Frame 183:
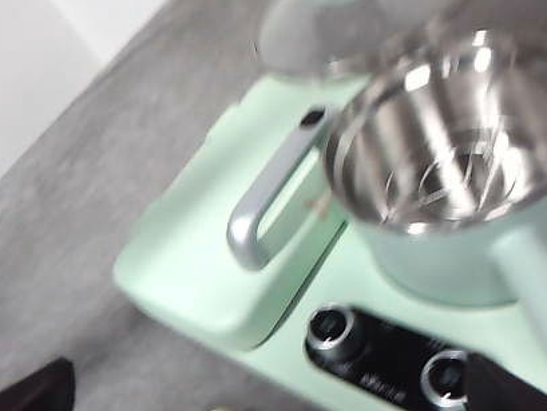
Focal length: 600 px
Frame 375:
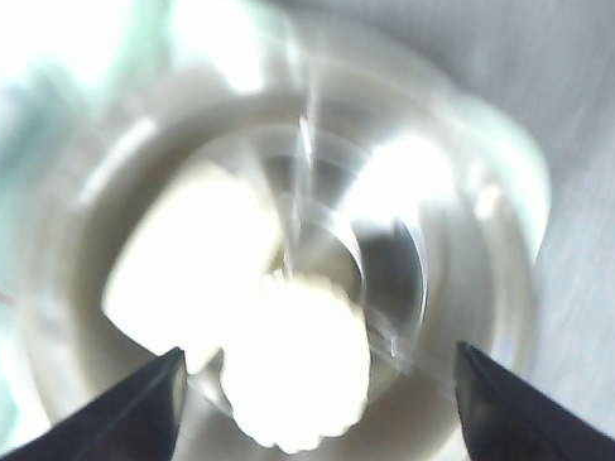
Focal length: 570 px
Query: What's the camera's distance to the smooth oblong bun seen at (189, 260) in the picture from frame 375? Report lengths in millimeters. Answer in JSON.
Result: {"value_mm": 179}
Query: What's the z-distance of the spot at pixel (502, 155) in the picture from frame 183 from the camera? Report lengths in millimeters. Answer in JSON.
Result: {"value_mm": 362}
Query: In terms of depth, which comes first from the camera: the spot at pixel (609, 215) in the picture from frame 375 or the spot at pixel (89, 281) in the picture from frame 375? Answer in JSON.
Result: {"value": "spot at pixel (89, 281) in the picture from frame 375"}
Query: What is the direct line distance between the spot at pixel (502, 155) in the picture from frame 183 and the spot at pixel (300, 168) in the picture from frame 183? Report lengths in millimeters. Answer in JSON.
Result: {"value_mm": 142}
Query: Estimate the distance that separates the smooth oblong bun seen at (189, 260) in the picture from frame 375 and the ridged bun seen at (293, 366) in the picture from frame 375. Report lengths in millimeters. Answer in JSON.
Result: {"value_mm": 50}
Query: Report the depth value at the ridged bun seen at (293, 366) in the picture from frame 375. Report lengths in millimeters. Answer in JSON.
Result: {"value_mm": 191}
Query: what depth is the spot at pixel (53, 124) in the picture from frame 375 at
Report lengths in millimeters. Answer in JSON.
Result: {"value_mm": 195}
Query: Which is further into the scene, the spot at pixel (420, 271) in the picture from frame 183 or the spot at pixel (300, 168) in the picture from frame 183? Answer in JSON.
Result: {"value": "spot at pixel (300, 168) in the picture from frame 183"}
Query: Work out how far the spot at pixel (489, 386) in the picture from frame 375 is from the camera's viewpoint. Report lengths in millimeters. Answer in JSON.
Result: {"value_mm": 100}
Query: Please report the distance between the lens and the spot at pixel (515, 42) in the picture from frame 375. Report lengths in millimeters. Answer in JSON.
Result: {"value_mm": 285}
